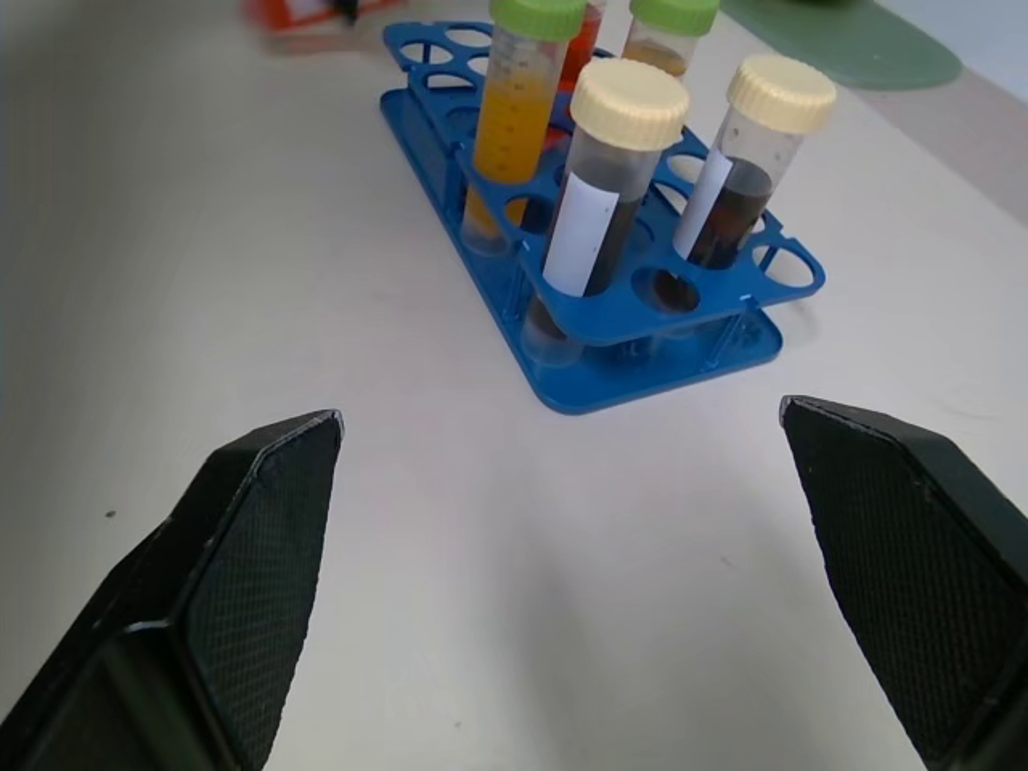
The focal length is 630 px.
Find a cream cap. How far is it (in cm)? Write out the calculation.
Pixel: (627, 103)
Endpoints: (575, 91), (683, 118)
Size in pixels = sqrt((683 - 575)**2 + (118 - 91)**2) = 111 px
Physical size ~ 3.2 cm
Distance from the camera = focal length * physical size / size in pixels = 630 * 3.2 / 111 = 18.2 cm
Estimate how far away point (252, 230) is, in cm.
29.1
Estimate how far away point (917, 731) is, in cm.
6.8
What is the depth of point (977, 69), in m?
0.57
